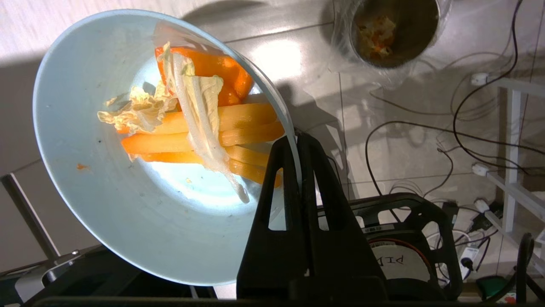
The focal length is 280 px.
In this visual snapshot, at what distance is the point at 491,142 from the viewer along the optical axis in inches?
38.85

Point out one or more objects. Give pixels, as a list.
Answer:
- bowl (107,179)

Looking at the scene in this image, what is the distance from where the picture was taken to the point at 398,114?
991 millimetres

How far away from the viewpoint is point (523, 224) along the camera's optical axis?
106.6 cm

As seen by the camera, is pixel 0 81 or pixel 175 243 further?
pixel 0 81

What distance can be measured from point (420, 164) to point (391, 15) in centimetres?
55.3

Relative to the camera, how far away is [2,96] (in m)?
0.79

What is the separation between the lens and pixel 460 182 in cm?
105.8

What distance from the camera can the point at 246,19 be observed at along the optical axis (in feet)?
3.06

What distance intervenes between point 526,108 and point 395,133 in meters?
0.43

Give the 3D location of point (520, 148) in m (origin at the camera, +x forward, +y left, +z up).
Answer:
(0.981, -0.893, 0.022)

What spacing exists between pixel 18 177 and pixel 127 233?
3.068 ft

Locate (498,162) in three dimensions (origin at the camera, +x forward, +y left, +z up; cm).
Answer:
(100.7, -83.2, -2.8)

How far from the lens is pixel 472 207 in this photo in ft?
3.58

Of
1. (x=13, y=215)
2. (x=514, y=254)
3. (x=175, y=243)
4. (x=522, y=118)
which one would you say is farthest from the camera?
(x=514, y=254)

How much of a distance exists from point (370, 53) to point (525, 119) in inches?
24.04

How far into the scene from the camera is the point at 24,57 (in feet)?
2.78

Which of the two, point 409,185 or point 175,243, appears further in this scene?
point 409,185
